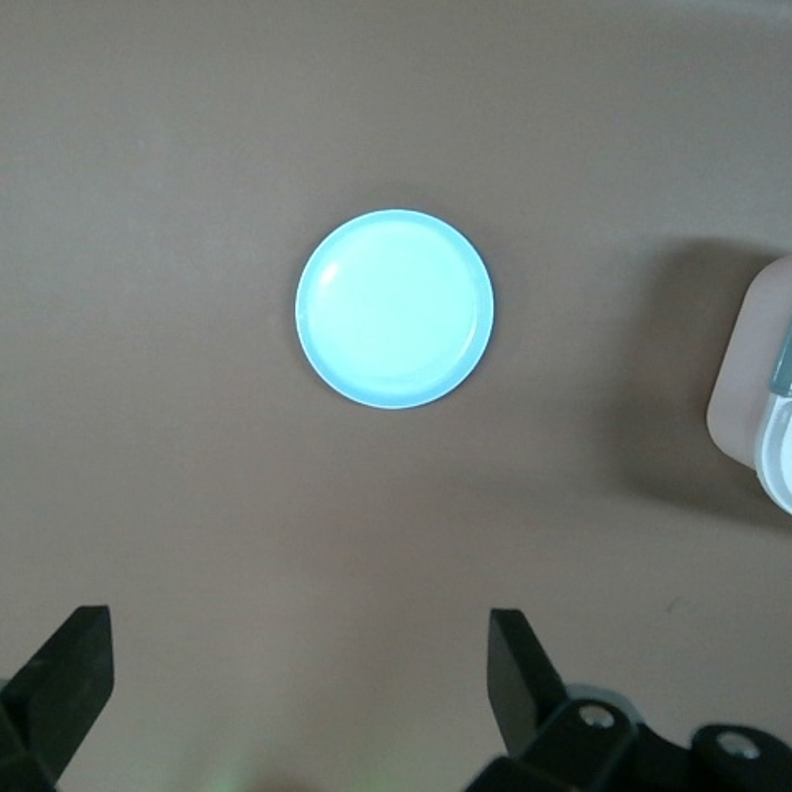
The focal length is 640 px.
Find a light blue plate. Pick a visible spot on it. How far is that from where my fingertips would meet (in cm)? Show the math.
Where the fingertips would meet: pixel (300, 644), depth ≈ 16.4 cm
Light blue plate: pixel (395, 289), depth ≈ 60.9 cm
Forward = object depth - fingertip depth = 60.9 - 16.4 = 44.5 cm
Right of the fingertips ≈ 6.3 cm
Down from the fingertips ≈ -17.0 cm
Total distance = √(forward² + right² + down²) = √(44.5² + 6.3² + (-17.0)²) = 48.1 cm
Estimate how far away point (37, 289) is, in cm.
63.6
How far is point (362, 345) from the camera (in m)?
0.62
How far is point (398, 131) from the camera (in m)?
0.59
